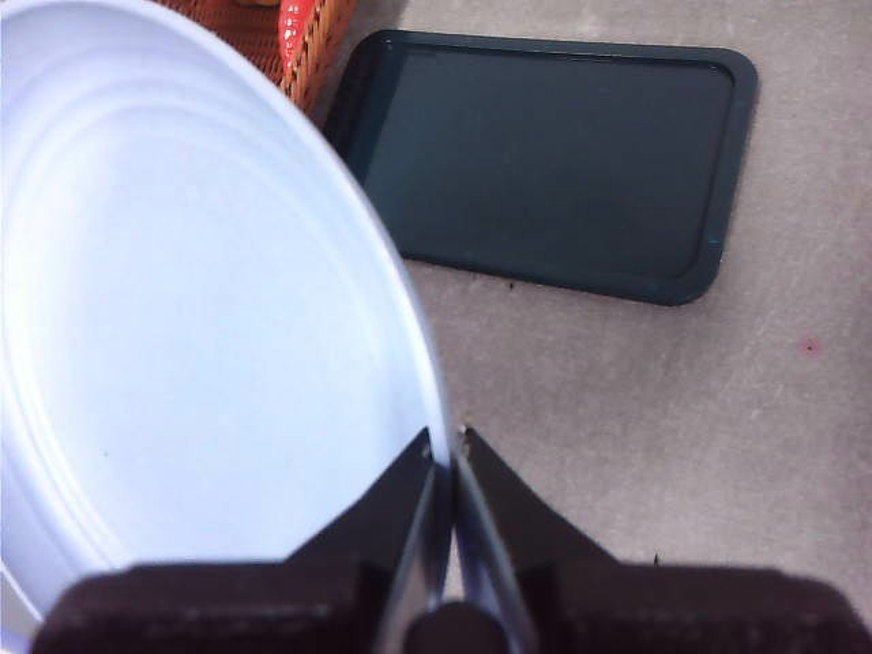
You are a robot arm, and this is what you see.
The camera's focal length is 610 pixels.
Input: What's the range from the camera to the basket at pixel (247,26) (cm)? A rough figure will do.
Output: Roughly 48 cm.
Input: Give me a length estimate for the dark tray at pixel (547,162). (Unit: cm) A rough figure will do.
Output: around 27 cm
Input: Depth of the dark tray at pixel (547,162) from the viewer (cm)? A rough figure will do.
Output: The dark tray at pixel (547,162) sits about 38 cm away.
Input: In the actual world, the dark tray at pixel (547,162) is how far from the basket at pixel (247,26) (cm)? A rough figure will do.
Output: About 27 cm apart.
